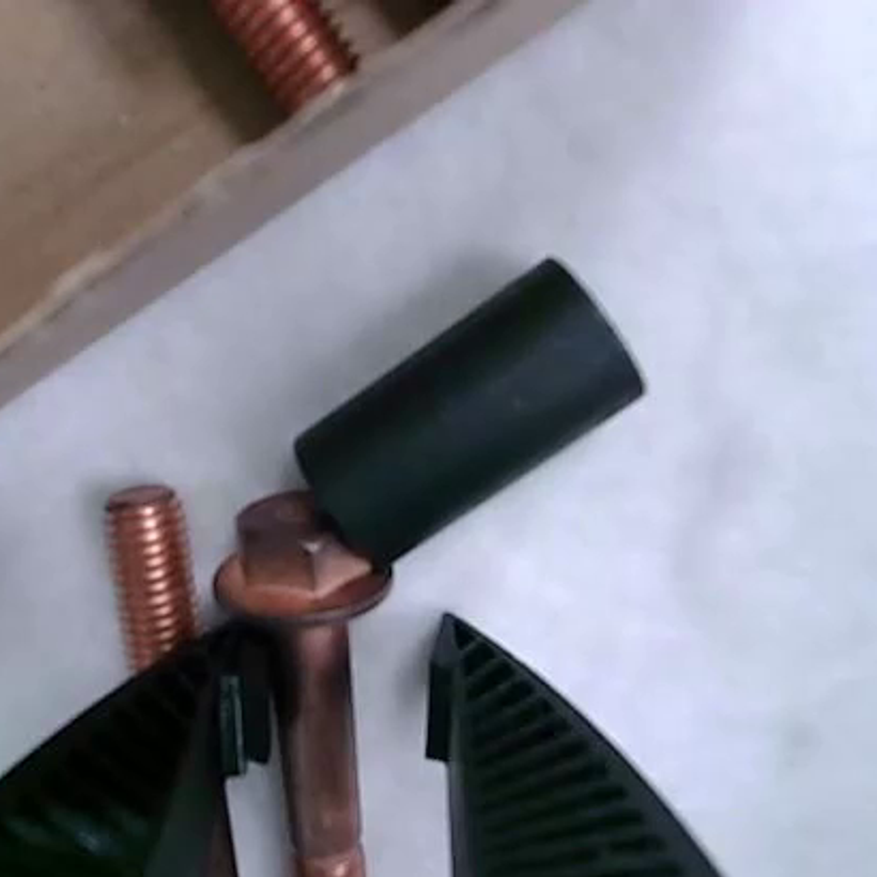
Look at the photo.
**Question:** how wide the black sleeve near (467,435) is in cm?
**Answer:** Maybe 1.8 centimetres.

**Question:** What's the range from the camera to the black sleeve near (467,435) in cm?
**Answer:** Around 10.3 centimetres.

